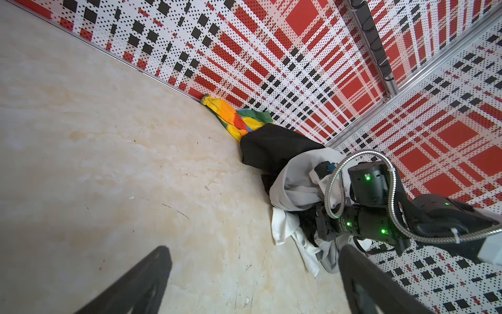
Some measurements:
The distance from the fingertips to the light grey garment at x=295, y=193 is 12.8 inches.
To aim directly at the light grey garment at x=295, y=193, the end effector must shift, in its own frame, down.
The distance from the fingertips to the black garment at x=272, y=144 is 15.5 inches.
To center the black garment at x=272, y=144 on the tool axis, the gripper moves 2.2 inches to the right and 4.0 inches down.
